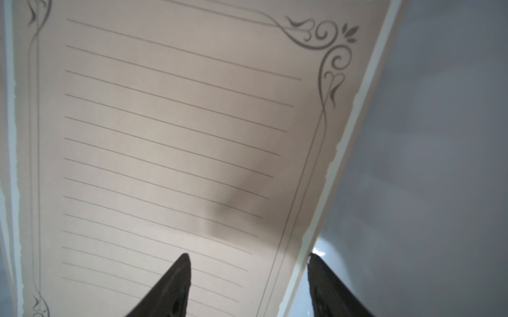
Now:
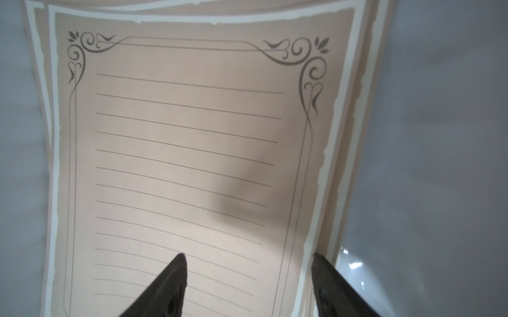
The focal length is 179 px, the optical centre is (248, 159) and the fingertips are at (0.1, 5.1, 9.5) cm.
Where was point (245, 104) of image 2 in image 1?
[256, 85]
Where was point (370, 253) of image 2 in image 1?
[339, 238]
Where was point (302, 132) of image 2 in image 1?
[315, 123]
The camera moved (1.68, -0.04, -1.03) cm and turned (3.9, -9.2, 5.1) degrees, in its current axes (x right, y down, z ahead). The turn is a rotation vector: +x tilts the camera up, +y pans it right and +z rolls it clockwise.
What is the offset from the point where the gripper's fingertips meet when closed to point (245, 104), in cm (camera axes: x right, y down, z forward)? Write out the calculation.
In image 1: (256, 85)
Lens distortion: small
Corrected for the turn = (256, 85) rotated by (-3.9, 9.2, -5.1) degrees = (279, 96)
Disparity in x = 279 - 245 = 34 px
Pixels from centre = 279 - 248 = 31 px
Depth = (focal length · move right - pixels from centre · move ahead) / disparity = (179 · 1.68 - 31 · (-1.03)) / 34 = (300.72 - (-31.93)) / 34 = 332.65 / 34 = 9.8 cm
Right of the camera ≈ -0.1 cm
Down from the camera ≈ -2.8 cm
Offset = (right, down, depth) - fingertips = (-0.1, -2.8, 9.8) - (0.1, 5.1, 9.5) = (-0.2, -7.9, 0.3) cm
Between the fingers? no
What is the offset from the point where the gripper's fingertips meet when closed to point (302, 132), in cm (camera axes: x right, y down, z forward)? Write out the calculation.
In image 1: (315, 123)
Lens distortion: small
Corrected for the turn = (315, 123) rotated by (-3.9, 9.2, -5.1) degrees = (346, 126)
Disparity in x = 346 - 302 = 44 px
Pixels from centre = 346 - 248 = 98 px
Depth = (focal length · move right - pixels from centre · move ahead) / disparity = (179 · 1.68 - 98 · (-1.03)) / 44 = (300.72 - (-100.94)) / 44 = 401.66 / 44 = 9.1 cm
Right of the camera = (x - centre x) · depth / focal length = (302 - 248) · 9.1 / 179 = 2.7 cm
Down from the camera = (y - centre y) · depth / focal length = (132 - 159) · 9.1 / 179 = -1.4 cm
Offset = (right, down, depth) - fingertips = (2.7, -1.4, 9.1) - (0.1, 5.1, 9.5) = (2.6, -6.5, -0.4) cm
Between the fingers? no
